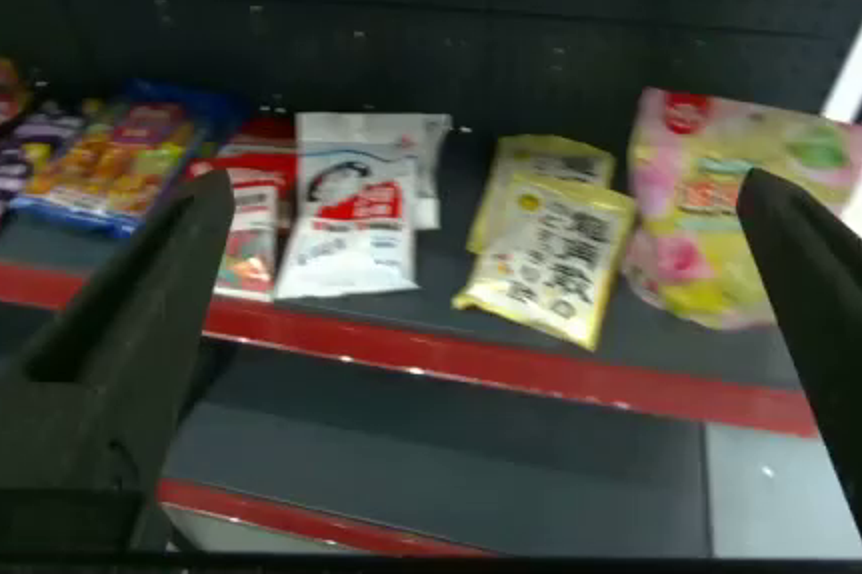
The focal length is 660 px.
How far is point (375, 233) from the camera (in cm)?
65.1
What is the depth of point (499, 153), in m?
0.76
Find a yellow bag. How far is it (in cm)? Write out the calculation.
Position in the image: (543, 277)
Edge pixels: (494, 236), (614, 274)
Size in the image = √((614 − 494)² + (274 − 236)²) = 126 px
True size ≈ 12.0 cm
Depth = focal length × true size / size in the image = 660 × 12.0 / 126 = 62.9 cm
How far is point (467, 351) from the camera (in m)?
0.61
